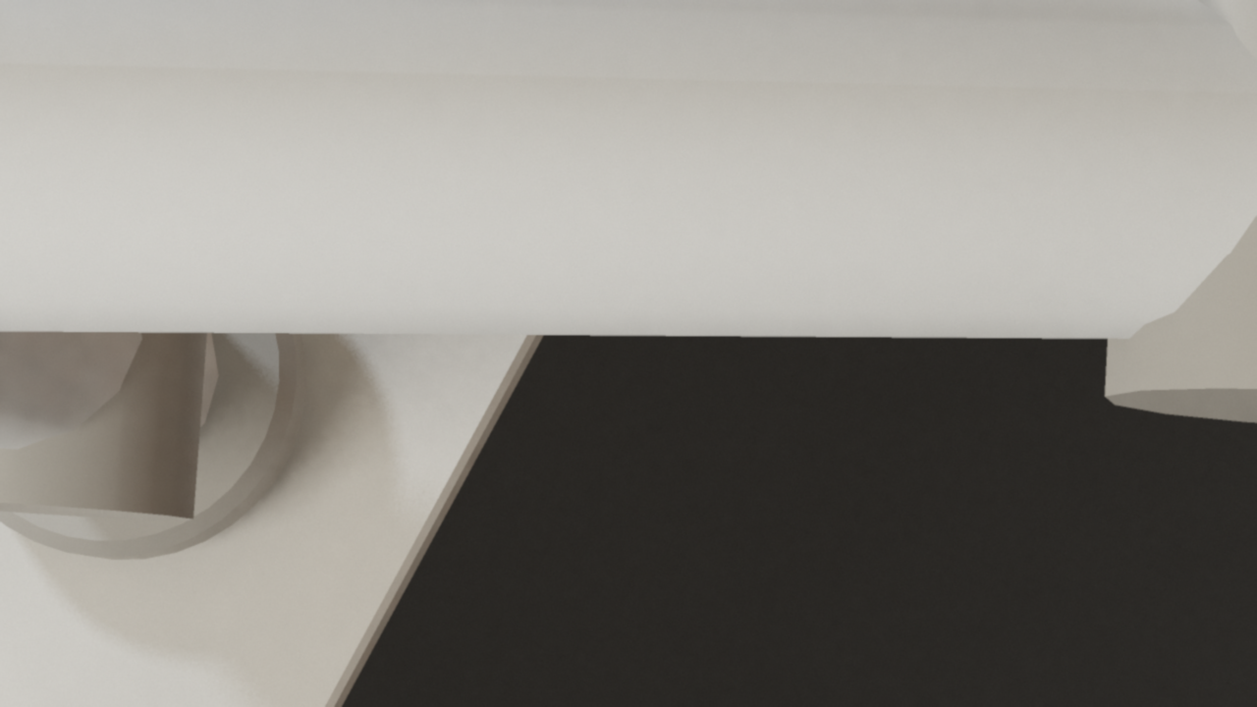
Quick one: depth of the spot at x=137, y=476? Roughly 75.1 centimetres from the viewpoint.
Depth of the spot at x=187, y=464 minus depth of the spot at x=765, y=168? The spot at x=187, y=464 is 27.6 centimetres farther back.
How far back from the lens is the spot at x=207, y=343? Depth: 85.6 centimetres.
what is distance of the spot at x=1036, y=314 to the camera The spot at x=1036, y=314 sits about 51.6 centimetres away.
